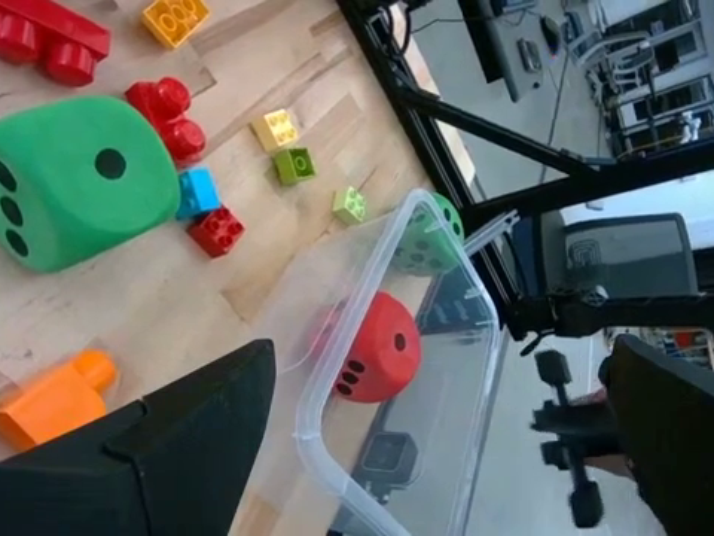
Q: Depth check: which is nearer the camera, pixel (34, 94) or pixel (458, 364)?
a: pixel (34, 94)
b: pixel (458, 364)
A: a: pixel (34, 94)
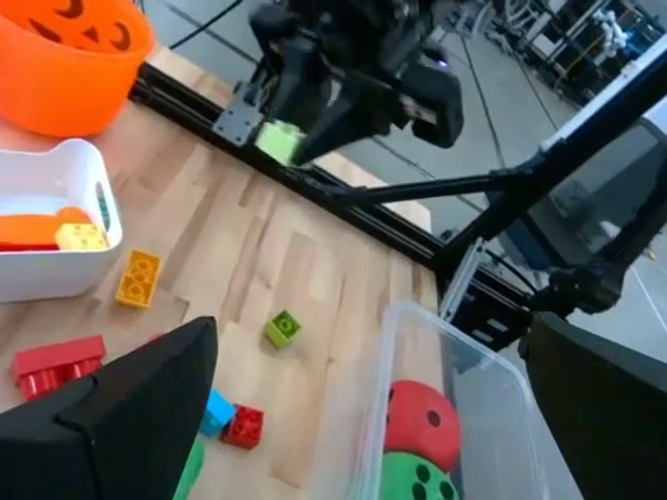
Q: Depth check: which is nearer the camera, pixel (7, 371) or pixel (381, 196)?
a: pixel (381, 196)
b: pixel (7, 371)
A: b: pixel (7, 371)
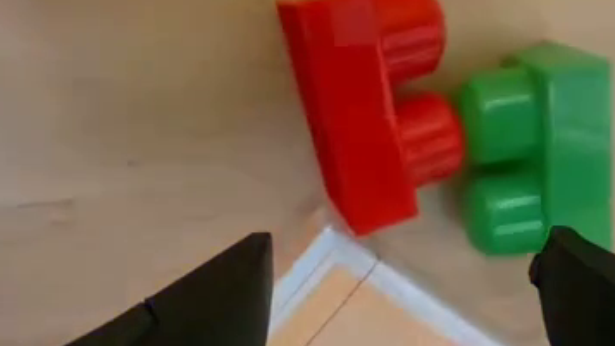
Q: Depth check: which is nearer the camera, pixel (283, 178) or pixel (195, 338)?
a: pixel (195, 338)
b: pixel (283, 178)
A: a: pixel (195, 338)
